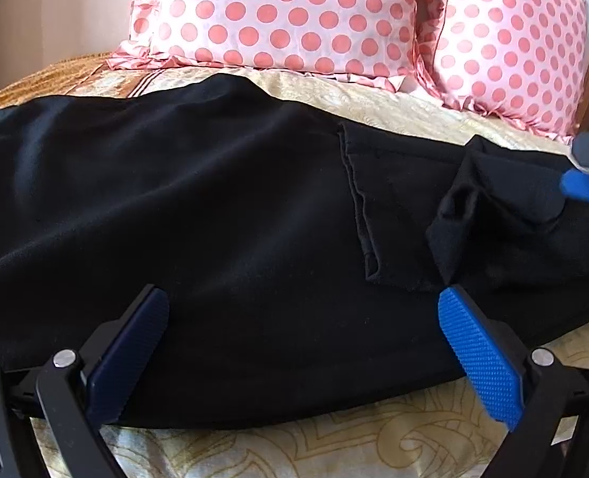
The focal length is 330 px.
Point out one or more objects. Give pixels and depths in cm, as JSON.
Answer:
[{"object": "bed", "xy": [253, 469], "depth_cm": 8.3}]

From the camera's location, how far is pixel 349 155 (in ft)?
0.69

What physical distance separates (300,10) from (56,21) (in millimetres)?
530

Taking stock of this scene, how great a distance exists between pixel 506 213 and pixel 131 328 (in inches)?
8.06

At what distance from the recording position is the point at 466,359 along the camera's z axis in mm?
89

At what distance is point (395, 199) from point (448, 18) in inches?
19.80

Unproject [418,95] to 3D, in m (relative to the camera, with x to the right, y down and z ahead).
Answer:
(0.192, -0.218, 0.445)

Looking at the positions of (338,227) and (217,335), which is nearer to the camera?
(217,335)

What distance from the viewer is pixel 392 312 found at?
0.13 metres

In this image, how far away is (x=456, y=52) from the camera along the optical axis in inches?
17.87

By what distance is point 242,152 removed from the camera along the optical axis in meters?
0.18

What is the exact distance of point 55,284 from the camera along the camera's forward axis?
0.11 m

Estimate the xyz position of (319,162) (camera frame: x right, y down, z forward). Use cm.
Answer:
(1.6, -4.9, 20.5)

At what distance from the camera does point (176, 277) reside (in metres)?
0.13

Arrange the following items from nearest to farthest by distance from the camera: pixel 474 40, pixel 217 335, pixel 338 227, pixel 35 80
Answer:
1. pixel 217 335
2. pixel 338 227
3. pixel 35 80
4. pixel 474 40

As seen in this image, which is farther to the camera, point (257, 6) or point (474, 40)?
point (474, 40)

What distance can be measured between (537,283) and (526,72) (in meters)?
0.51

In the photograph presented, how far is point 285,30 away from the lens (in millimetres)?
398
